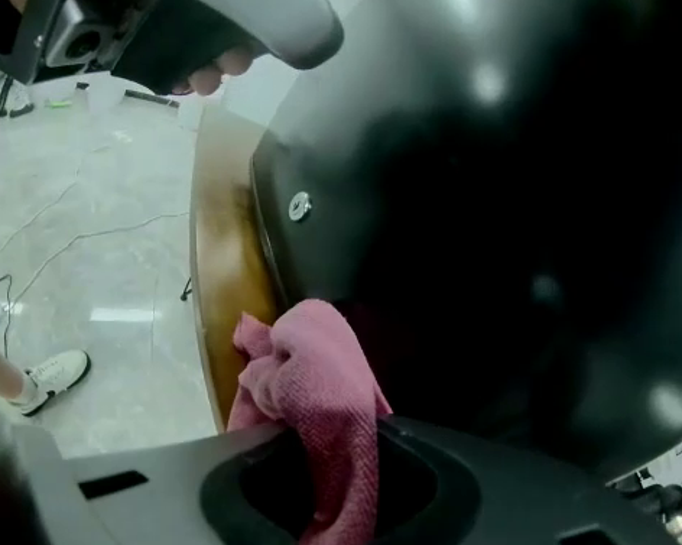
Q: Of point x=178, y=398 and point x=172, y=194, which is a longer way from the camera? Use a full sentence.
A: Of point x=178, y=398 and point x=172, y=194, the one sitting further away is point x=172, y=194.
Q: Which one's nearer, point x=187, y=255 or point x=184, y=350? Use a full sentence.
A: In the comparison between point x=187, y=255 and point x=184, y=350, the closer to the camera is point x=184, y=350.
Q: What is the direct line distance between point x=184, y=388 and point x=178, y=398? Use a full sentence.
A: The distance of point x=184, y=388 from point x=178, y=398 is about 4.6 cm.
